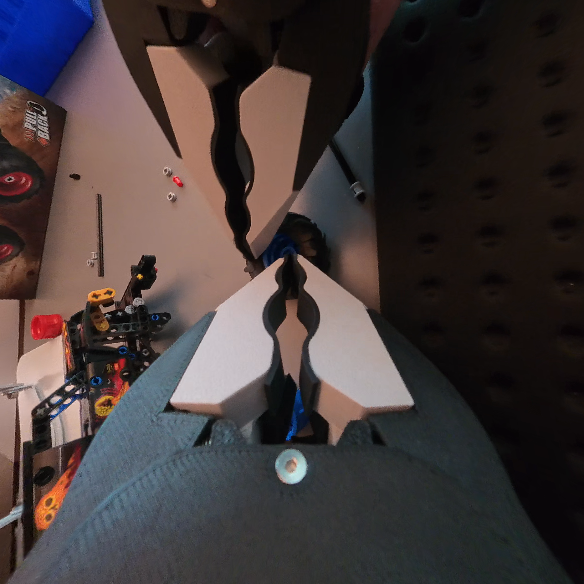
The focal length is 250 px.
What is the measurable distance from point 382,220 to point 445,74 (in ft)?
0.233

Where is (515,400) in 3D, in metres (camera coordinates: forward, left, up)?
(0.103, -0.092, -0.044)

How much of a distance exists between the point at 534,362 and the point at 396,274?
64mm

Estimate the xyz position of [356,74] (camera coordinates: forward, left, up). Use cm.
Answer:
(7.5, -2.0, 6.6)

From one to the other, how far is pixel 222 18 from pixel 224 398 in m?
0.132

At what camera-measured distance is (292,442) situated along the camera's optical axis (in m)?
0.159

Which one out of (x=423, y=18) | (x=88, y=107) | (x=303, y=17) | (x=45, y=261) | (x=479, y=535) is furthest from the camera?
(x=45, y=261)

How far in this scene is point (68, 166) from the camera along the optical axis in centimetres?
32.5

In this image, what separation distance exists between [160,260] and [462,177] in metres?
0.238

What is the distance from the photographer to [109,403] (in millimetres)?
151

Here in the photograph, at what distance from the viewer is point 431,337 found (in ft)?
0.387

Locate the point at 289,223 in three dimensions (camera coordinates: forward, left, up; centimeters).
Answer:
(15.3, 0.2, 4.2)

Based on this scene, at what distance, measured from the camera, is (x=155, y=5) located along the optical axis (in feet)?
0.260

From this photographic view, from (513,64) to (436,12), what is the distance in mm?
47

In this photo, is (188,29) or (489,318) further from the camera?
(489,318)

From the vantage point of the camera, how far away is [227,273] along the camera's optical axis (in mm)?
200

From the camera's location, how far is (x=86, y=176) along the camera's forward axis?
0.303m

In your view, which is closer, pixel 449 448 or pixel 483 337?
pixel 449 448

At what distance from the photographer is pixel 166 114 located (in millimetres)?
105

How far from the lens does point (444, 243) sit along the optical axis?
11.7cm

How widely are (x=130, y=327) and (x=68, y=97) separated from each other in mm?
356

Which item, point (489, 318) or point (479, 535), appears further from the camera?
point (489, 318)

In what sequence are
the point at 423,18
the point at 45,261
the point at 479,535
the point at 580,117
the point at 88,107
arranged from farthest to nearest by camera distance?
the point at 45,261 > the point at 88,107 > the point at 423,18 > the point at 580,117 > the point at 479,535
